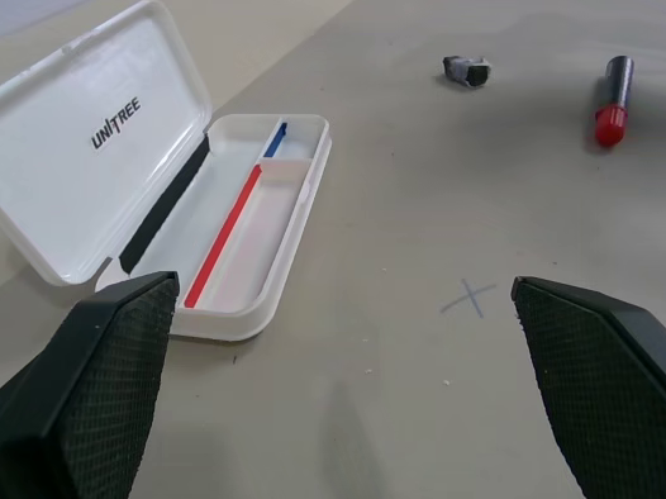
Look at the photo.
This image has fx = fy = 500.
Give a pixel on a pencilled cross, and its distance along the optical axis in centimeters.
467,296, 23.9 cm

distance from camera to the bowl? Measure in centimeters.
no bowl visible

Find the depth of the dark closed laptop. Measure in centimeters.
not visible

